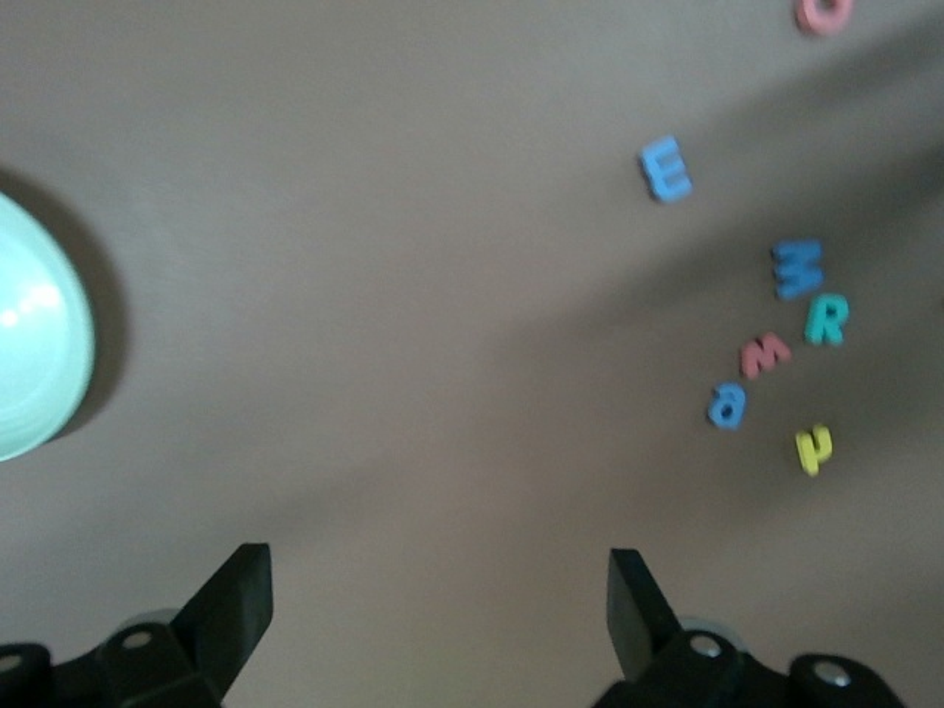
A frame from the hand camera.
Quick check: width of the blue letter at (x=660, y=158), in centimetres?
Approx. 2.6 cm
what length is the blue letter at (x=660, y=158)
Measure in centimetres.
Approx. 4.0 cm
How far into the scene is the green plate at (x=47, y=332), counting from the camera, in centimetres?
Approx. 38.1 cm
